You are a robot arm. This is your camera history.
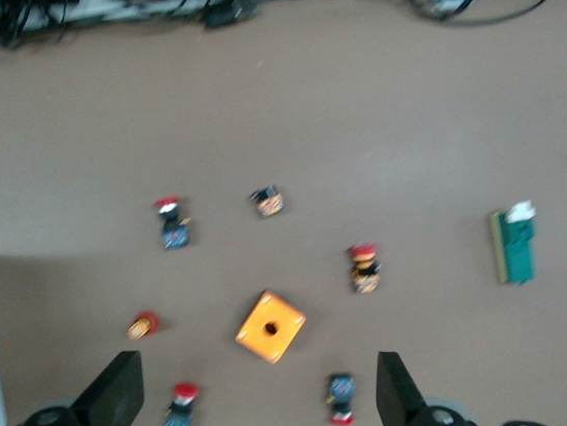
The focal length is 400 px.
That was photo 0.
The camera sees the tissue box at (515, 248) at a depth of 25.3 inches.
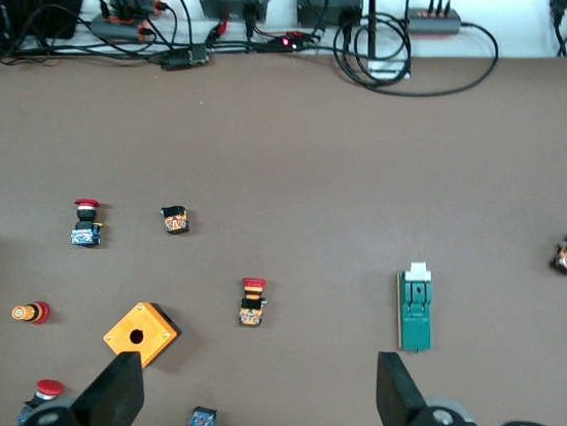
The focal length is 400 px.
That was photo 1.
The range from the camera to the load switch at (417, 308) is 24.0 inches.
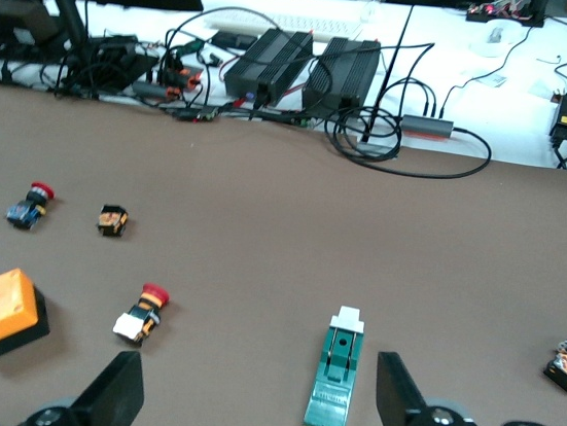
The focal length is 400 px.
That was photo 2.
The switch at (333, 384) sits 16.8 inches from the camera.
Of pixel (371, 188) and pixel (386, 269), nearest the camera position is pixel (386, 269).
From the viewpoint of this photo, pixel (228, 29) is 45.0 inches away.
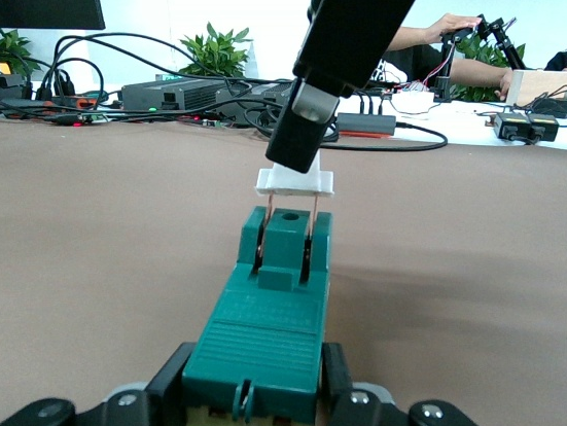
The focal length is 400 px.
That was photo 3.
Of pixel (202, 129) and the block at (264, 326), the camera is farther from pixel (202, 129).
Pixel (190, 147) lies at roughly 20.9 inches from the camera.
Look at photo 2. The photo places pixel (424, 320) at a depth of 19.9 inches.
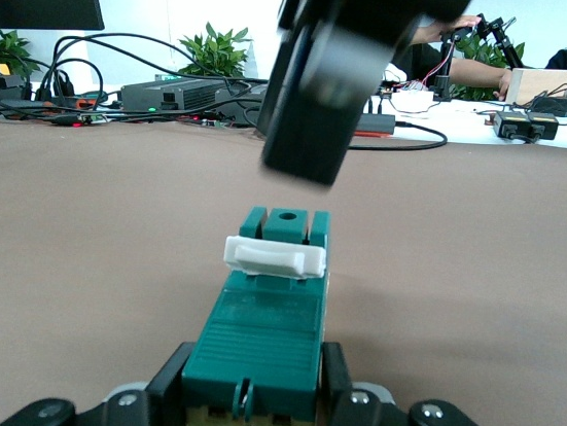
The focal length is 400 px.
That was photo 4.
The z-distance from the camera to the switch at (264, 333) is 5.6 inches.
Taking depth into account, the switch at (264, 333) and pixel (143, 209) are 8.7 inches apart.
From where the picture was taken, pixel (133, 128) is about 25.0 inches away.
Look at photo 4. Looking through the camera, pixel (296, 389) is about 4.8 inches away.
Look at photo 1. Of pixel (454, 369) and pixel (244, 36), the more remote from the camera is pixel (244, 36).
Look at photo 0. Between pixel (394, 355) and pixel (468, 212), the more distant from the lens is pixel (468, 212).
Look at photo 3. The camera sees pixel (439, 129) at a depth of 29.3 inches.
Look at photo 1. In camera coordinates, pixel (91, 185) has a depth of 28.6 inches.
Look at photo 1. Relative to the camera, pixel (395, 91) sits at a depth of 28.9 inches.
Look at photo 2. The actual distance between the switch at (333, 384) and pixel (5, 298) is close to 16.1 inches.
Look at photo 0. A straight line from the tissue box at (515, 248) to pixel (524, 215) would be 2.3 inches long.
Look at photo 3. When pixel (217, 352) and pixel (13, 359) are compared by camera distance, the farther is pixel (13, 359).
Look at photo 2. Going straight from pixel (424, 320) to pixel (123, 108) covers 29.8 inches.
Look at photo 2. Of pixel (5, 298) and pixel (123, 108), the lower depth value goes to pixel (5, 298).
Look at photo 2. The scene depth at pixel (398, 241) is 23.5 inches.
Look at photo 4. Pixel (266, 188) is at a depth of 15.1 inches.
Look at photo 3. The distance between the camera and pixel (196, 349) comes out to 5.4 inches.
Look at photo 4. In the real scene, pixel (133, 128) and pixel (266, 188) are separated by 13.8 inches, point to point.
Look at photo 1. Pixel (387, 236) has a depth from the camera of 26.5 inches.
